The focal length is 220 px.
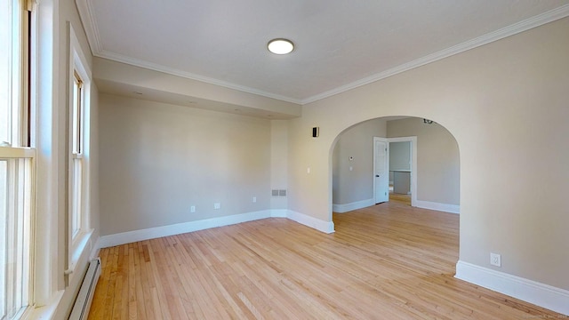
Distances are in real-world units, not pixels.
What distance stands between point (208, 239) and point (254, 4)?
3480mm

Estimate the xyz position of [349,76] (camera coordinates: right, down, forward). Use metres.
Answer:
(1.02, -1.30, 3.46)

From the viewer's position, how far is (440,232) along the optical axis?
4258mm

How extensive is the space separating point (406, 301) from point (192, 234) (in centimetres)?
346

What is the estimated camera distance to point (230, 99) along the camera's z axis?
3.80 meters

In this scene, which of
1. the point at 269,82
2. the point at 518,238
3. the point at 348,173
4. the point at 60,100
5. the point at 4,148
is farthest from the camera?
the point at 348,173

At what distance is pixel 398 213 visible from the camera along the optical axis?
18.9ft

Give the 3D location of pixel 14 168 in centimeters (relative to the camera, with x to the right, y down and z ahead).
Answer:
(-135, 4, 110)

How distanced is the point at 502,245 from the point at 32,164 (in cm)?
389

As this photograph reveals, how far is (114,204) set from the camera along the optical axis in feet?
11.5

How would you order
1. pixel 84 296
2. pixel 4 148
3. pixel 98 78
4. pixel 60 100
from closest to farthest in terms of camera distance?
pixel 4 148 < pixel 60 100 < pixel 84 296 < pixel 98 78

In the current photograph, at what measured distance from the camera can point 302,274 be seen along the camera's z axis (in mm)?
2719

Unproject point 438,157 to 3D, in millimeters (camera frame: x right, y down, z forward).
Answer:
(4368, -63, 6258)

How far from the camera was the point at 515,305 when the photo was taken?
6.86 feet

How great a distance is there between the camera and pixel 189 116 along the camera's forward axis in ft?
13.6

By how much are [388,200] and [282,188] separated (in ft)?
13.9

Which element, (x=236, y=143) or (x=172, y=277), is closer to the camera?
(x=172, y=277)

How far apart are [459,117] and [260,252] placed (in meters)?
3.13

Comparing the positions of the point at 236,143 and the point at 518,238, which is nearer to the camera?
the point at 518,238

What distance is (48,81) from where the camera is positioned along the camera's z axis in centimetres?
126

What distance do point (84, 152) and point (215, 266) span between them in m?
2.05

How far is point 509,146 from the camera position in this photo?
2.25 metres

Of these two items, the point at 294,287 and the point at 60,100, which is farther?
the point at 294,287
